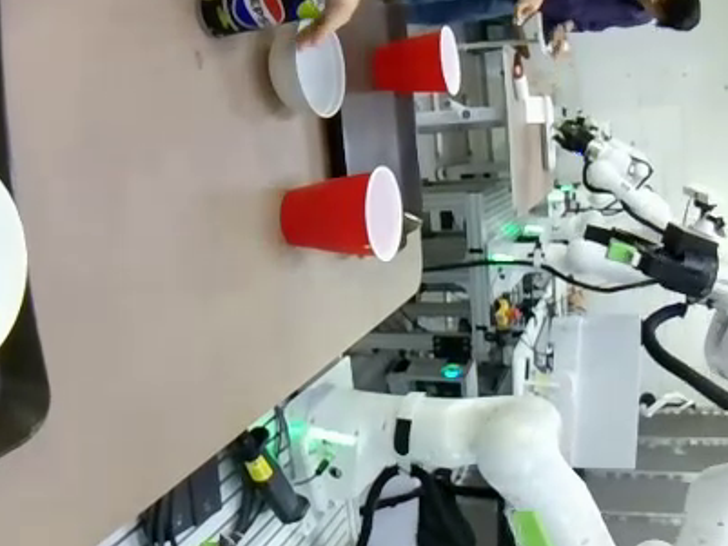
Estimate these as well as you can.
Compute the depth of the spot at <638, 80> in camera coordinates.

4.245 m.

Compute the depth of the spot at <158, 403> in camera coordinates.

0.505 m.

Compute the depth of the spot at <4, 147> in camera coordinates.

0.336 m.

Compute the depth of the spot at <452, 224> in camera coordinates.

2.624 m.

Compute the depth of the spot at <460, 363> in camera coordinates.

3.036 m.

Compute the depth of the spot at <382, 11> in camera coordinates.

0.953 m.

